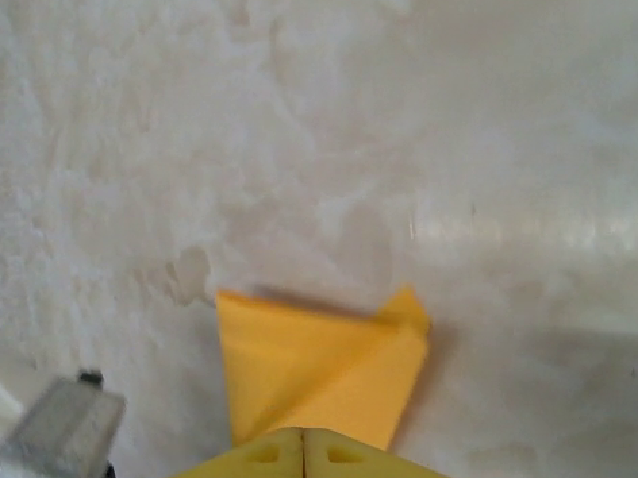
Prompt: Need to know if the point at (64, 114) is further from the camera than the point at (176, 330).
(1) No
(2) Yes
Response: (2) Yes

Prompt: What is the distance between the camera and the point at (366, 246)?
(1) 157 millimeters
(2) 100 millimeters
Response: (1) 157 millimeters

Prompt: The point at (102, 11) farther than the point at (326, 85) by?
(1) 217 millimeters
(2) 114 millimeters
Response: (2) 114 millimeters

